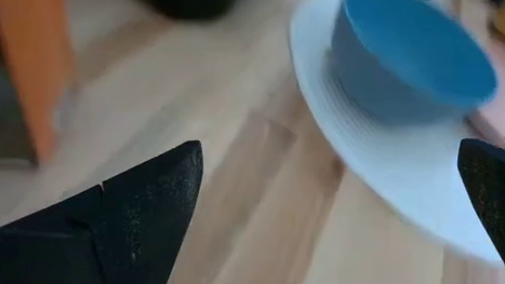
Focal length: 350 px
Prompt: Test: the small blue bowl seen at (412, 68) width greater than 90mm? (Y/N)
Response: Y

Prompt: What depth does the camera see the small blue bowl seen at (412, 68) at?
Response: 349mm

